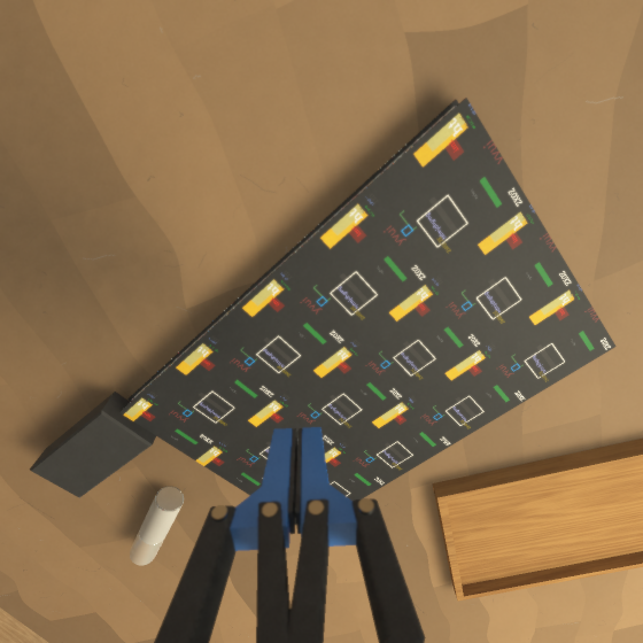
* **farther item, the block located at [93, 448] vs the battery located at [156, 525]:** battery
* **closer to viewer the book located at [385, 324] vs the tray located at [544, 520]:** book
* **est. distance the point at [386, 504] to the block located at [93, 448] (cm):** 19.5
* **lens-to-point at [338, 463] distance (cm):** 23.0
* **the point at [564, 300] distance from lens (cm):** 18.3
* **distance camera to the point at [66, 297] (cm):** 18.5
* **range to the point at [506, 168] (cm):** 15.3
